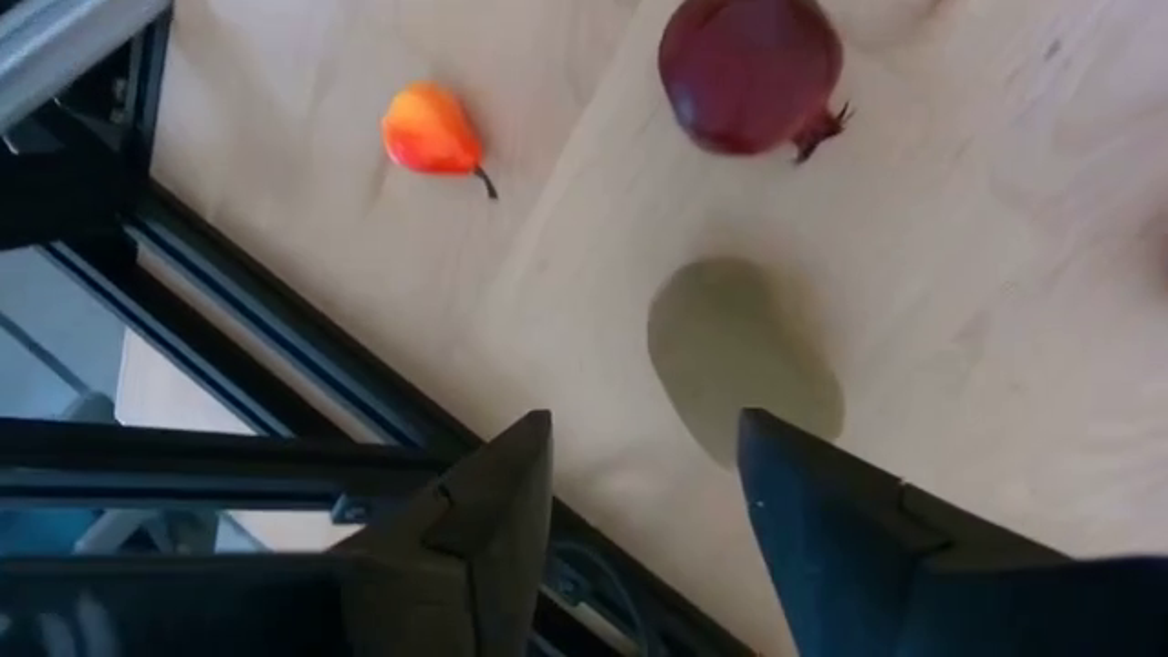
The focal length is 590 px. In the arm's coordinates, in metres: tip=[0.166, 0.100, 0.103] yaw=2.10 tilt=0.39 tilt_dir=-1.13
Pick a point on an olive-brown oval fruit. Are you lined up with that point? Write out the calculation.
Olive-brown oval fruit: pixel (747, 356)
Spot straight below the gripper: (737, 292)
Error right in the picture ≈ 0.005 m
Error up in the picture ≈ -0.024 m
Picture right, in the arm's axes = (cos(yaw), sin(yaw)) = (cos(2.10), sin(2.10)) = (-0.505, 0.863)
Picture up, in the arm's axes = (-sin(yaw), cos(yaw)) = (-0.863, -0.505)
Move = error right * picture right + error up * picture up = 0.005 * (-0.505, 0.863) + (-0.024) * (-0.863, -0.505) = (0.018, 0.016) m
Target = tip + move = (0.166, 0.100) + (0.018, 0.016) = (0.184, 0.116) m
Distance to move = sqrt(0.018^2 + 0.016^2) = 0.024 m
Lined up (within 0.02 m)? 0.024 >= 0.02, so no
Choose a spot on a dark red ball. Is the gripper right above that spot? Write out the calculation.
Dark red ball: pixel (749, 73)
Spot straight below the gripper: (737, 292)
Error right in the picture ≈ 0.004 m
Error up in the picture ≈ 0.067 m
Picture right, in the arm's axes = (cos(yaw), sin(yaw)) = (cos(2.10), sin(2.10)) = (-0.505, 0.863)
Picture up, in the arm's axes = (-sin(yaw), cos(yaw)) = (-0.863, -0.505)
Move = error right * picture right + error up * picture up = 0.004 * (-0.505, 0.863) + 0.067 * (-0.863, -0.505) = (-0.060, -0.030) m
Target = tip + move = (0.166, 0.100) + (-0.060, -0.030) = (0.106, 0.070) m
Distance to move = sqrt((-0.060)^2 + (-0.030)^2) = 0.067 m
Lined up (within 0.02 m)? 0.067 >= 0.02, so no
